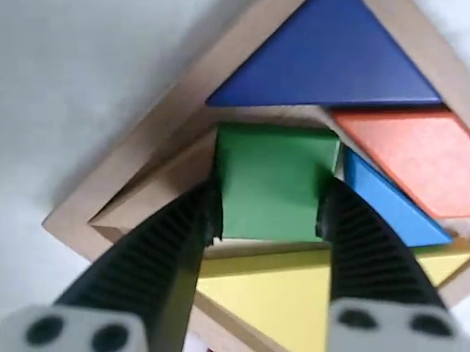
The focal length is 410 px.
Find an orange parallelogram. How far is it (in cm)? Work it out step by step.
Location: (429, 162)
Edge pixels: (404, 190), (466, 131)
Span in pixels = √((466 - 404)² + (190 - 131)²) = 86 px
Real span ≈ 2.9 cm
Distance = focal length × real span / span in pixels = 410 × 2.9 / 86 = 13.8 cm
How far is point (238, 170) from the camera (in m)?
0.138
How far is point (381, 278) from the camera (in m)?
0.088
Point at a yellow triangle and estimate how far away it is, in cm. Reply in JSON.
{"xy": [265, 288], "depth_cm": 16.3}
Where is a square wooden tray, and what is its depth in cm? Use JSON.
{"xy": [220, 70], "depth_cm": 12.2}
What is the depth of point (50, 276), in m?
0.164
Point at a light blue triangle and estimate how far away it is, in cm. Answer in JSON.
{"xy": [393, 206], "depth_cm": 14.9}
